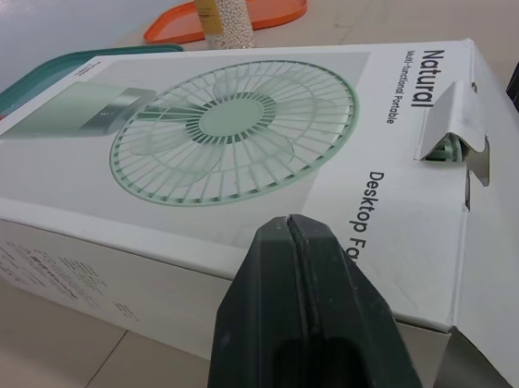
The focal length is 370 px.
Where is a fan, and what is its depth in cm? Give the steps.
Pixel: (238, 132)
Edge pixels: (111, 171), (356, 96)
Span in pixels = √((356 − 111)² + (171 − 96)²) = 256 px
Physical span ≈ 11.0 cm
Depth = focal length × physical span ÷ span in pixels = 370 × 11.0 ÷ 256 = 15.9 cm
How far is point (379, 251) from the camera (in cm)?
10.2
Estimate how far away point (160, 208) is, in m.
0.13
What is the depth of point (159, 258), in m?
0.11
